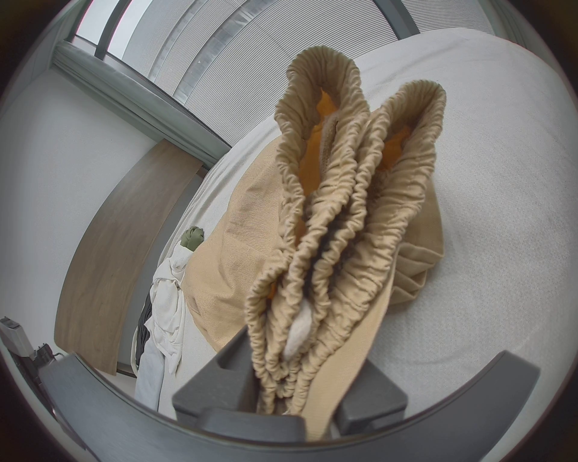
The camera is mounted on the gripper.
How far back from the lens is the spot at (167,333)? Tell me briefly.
About 205 mm from the camera.
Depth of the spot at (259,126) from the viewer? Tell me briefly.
685 mm or so.
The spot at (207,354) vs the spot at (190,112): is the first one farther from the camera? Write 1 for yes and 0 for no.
0
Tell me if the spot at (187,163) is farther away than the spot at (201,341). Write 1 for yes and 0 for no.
1
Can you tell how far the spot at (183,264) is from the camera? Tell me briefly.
Roughly 290 mm from the viewpoint.
